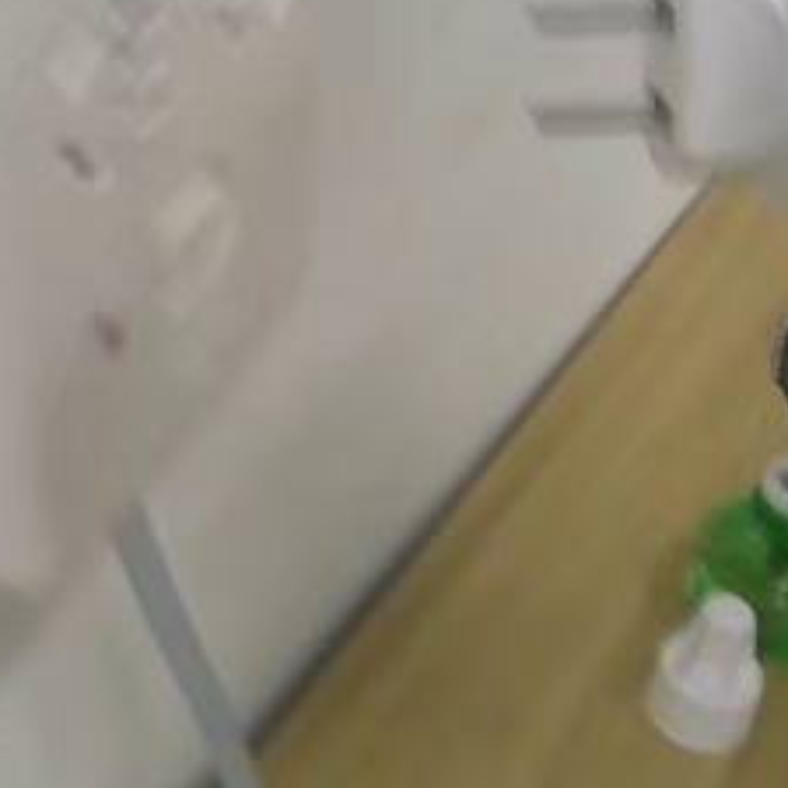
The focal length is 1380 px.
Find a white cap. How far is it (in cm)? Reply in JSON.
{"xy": [705, 677], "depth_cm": 34.1}
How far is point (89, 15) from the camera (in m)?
0.152
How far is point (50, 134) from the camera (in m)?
0.152
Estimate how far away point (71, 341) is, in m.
0.169
